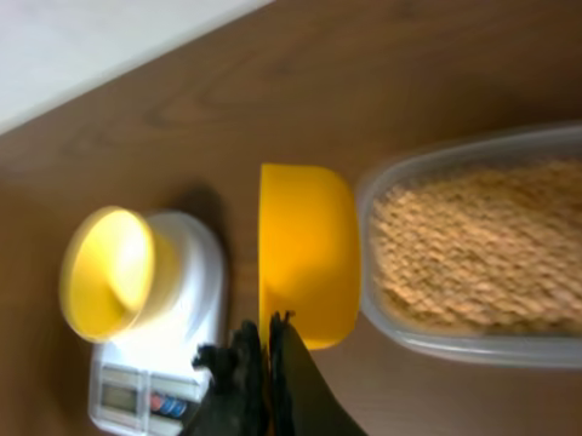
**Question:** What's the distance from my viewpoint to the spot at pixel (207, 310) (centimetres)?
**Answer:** Its depth is about 35.1 cm.

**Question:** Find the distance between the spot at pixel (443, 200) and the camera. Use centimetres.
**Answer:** About 25.8 cm from the camera.

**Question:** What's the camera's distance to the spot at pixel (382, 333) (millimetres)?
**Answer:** It's roughly 301 mm from the lens.

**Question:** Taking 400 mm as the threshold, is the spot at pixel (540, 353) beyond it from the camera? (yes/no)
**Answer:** no

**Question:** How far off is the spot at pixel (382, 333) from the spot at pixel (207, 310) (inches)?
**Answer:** It comes to 6.0 in.

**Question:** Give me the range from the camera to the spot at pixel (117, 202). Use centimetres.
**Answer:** Around 49.6 cm.

